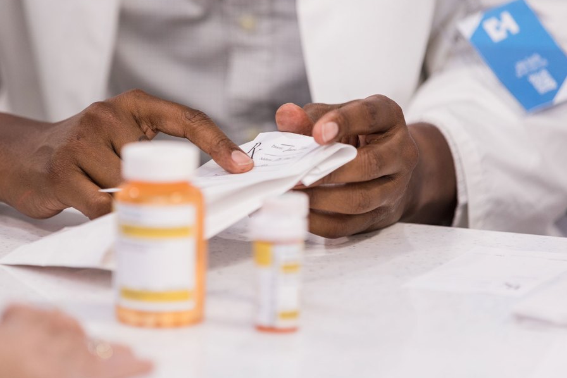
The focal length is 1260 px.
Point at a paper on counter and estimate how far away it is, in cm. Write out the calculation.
Location: (215, 190)
Edges: (0, 263), (352, 147)
Apparent size = √((352 − 0)² + (263 − 147)²) = 371 px
Real size ≈ 24.3 cm
Distance = focal length × real size / apparent size = 1260 × 24.3 / 371 = 82.5 cm
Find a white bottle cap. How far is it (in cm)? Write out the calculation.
Location: (159, 161)
Edges: (123, 161), (198, 160)
Apparent size = √((198 − 123)² + (161 − 160)²) = 75 px
Real size ≈ 4.0 cm
Distance = focal length × real size / apparent size = 1260 × 4.0 / 75 = 67.2 cm
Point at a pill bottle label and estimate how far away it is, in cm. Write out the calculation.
Location: (156, 257)
Edges: (155, 206), (156, 311)
Apparent size = √((156 − 155)² + (311 − 206)²) = 105 px
Real size ≈ 5.7 cm
Distance = focal length × real size / apparent size = 1260 × 5.7 / 105 = 68.4 cm
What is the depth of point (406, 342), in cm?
70.9
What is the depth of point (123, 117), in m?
0.924
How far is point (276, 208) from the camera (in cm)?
69.4
